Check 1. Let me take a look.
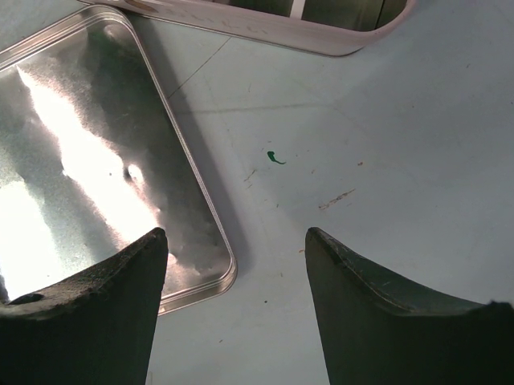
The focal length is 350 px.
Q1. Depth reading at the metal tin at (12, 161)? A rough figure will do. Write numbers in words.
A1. two hundred fourteen millimetres

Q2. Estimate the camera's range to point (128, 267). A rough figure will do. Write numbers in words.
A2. ninety-six millimetres

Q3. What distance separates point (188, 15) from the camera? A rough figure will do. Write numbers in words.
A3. one hundred sixty-eight millimetres

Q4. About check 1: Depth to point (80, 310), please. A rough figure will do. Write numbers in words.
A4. sixty-six millimetres

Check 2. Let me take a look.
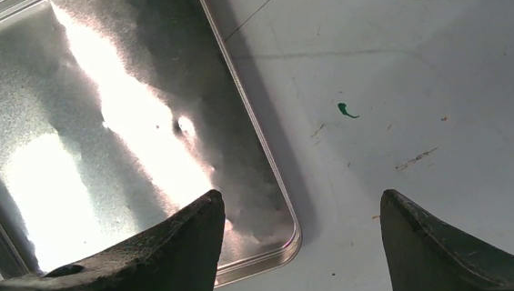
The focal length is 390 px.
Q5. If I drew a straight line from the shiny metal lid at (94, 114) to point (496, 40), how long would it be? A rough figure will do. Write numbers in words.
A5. two hundred seventeen millimetres

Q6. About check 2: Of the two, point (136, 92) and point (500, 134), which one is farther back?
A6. point (136, 92)

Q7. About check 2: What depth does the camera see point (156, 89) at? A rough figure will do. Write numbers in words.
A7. two hundred twenty-one millimetres

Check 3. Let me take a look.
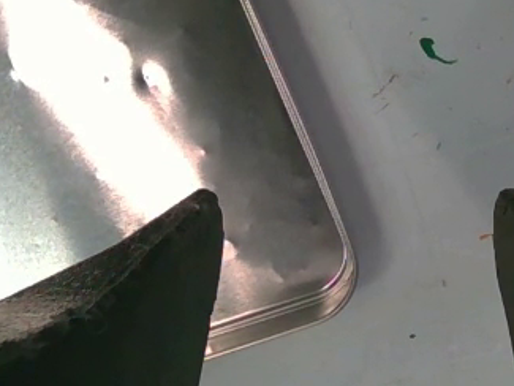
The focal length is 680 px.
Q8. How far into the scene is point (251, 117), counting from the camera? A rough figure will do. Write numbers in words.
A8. two hundred nineteen millimetres

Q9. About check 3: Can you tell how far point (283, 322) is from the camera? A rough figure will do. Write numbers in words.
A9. two hundred forty-one millimetres

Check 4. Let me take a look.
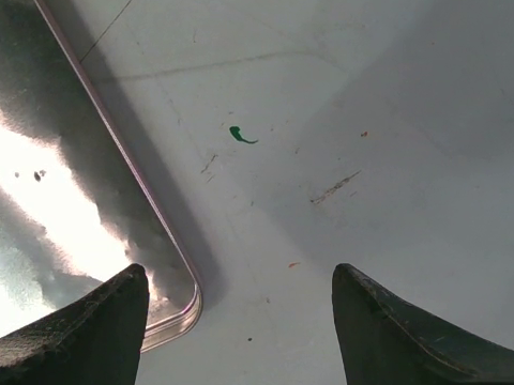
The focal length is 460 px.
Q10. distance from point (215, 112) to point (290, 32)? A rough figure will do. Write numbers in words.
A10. forty-four millimetres

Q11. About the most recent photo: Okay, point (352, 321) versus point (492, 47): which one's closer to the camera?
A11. point (352, 321)

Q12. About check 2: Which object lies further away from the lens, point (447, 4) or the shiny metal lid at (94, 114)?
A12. the shiny metal lid at (94, 114)

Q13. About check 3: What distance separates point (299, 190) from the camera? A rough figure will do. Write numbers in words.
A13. two hundred twenty-four millimetres

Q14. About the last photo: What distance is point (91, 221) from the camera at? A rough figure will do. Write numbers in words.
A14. two hundred eight millimetres

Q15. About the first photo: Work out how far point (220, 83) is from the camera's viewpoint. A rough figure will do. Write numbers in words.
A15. two hundred one millimetres

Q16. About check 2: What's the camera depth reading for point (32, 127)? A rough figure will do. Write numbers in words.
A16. two hundred forty-one millimetres

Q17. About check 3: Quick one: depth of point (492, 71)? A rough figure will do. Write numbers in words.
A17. one hundred ninety-seven millimetres

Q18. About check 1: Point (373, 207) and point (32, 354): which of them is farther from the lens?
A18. point (373, 207)

